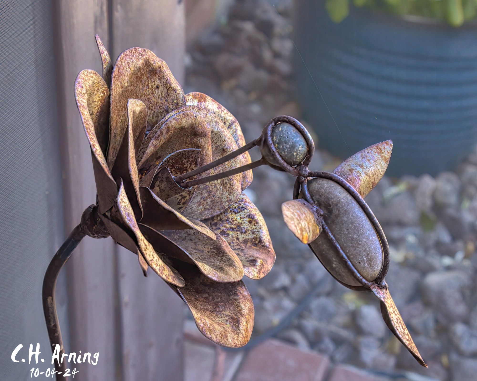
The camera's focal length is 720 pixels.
Can I get the width of the tan oval stone located at (345, 233)?
Approximately 33 millimeters.
Grasp planning: width of the metal flower sculpture located at (167, 202)?
Maybe 133 millimeters.
I want to know how far the metal flower sculpture located at (167, 202) is from the tan oval stone located at (345, 233).
My estimate is 128 millimeters.
